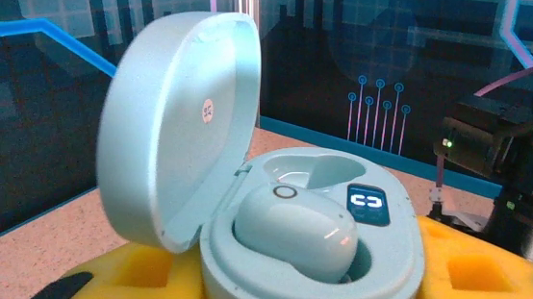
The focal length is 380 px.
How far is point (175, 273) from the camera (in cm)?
6.0
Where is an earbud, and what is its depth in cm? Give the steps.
Location: (290, 223)
Edges: (242, 201), (354, 254)
Size in pixels = √((354 - 242)² + (254 - 201)²) = 124 px
Physical size ≈ 2.0 cm
Depth = focal length · physical size / size in pixels = 380 · 2.0 / 124 = 6.1 cm
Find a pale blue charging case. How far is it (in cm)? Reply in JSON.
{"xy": [174, 172], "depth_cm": 6.8}
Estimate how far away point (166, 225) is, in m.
0.061
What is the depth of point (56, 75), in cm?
52.4
